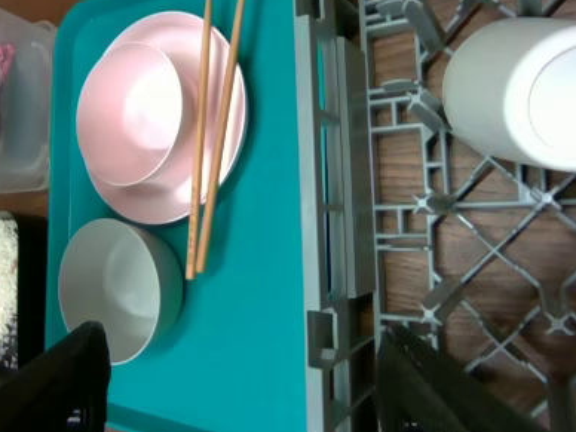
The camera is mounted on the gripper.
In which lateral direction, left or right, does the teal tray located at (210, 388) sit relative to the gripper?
Going by the photo, left.
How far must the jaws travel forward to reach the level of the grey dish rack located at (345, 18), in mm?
261 millimeters forward.
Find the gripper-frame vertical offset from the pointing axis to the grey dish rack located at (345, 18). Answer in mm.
The up/down offset of the grey dish rack located at (345, 18) from the tool axis, in the tool frame, is 32 millimeters up.
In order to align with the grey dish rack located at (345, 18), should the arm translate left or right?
For the grey dish rack located at (345, 18), it's right.
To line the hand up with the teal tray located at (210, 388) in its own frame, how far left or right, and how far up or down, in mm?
Aligning the claw with the teal tray located at (210, 388) in the gripper frame takes 27 millimeters left and 254 millimeters down.
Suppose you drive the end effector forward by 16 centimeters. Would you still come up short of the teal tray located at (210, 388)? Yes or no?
yes
